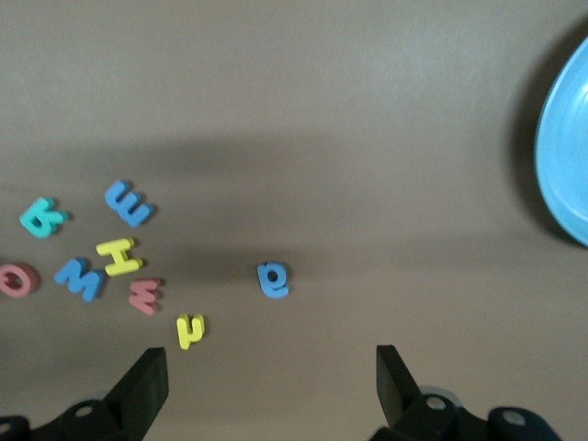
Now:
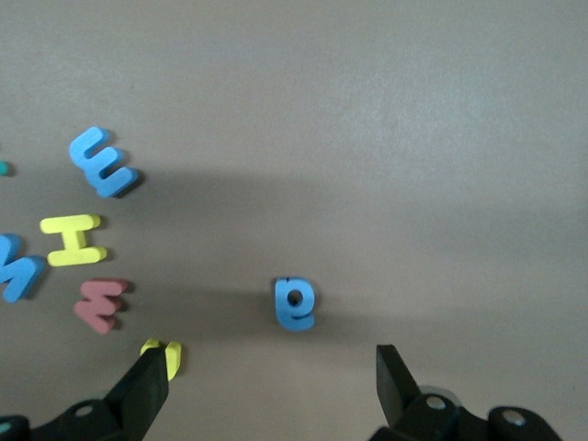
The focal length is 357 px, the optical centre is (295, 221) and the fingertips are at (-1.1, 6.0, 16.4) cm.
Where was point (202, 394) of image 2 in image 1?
[222, 347]
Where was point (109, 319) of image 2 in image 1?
[152, 304]
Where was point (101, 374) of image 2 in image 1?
[155, 341]
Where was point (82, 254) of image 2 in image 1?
[126, 264]
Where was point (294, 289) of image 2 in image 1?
[271, 270]
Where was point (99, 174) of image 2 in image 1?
[127, 211]
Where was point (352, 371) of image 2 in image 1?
[322, 321]
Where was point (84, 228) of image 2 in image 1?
[124, 248]
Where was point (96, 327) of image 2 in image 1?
[145, 311]
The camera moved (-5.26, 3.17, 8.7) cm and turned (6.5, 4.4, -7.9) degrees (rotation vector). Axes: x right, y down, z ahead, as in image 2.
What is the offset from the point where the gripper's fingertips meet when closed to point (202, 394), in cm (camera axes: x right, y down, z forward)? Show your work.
In image 1: (222, 347)
Lens distortion: small
With the camera's turn undone = (222, 347) rotated by (-6.5, -4.4, 7.9) degrees = (168, 384)
Disparity in x = 168 − 202 = -34 px
Pixels from centre = 168 − 295 = -127 px
Depth = (focal length × move right − pixels from centre × move ahead) / disparity = (357 × (-5.26) − (-127) × 8.7) / (-34) = (-1877.82 − (-1104.9)) / (-34) = -772.92 / (-34) = 22.7 cm
Right of the camera = (x − centre x) × depth / focal length = (202 − 295) × 22.7 / 357 = -5.9 cm
Down from the camera = (y − centre y) × depth / focal length = (394 − 221) × 22.7 / 357 = 11.0 cm
Offset = (right, down, depth) − fingertips = (-5.9, 11.0, 22.7) − (-1.1, 6.0, 16.4) = (-4.8, 5.0, 6.3) cm
Is that point where the fingertips would close? no
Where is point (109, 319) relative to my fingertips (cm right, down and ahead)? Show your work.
In image 1: (152, 304)
Lens distortion: small
With the camera's turn undone = (152, 304) rotated by (-6.5, -4.4, 7.9) degrees = (100, 328)
Disparity in x = 100 − 109 = -9 px, too small to triangulate
Depth by eye ≈ 22.5 cm
Right of the camera ≈ -11.9 cm
Down from the camera ≈ 6.2 cm
Offset = (right, down, depth) − fingertips = (-11.9, 6.2, 22.5) − (-1.1, 6.0, 16.4) = (-10.8, 0.2, 6.1) cm
Is that point where the fingertips would close? no
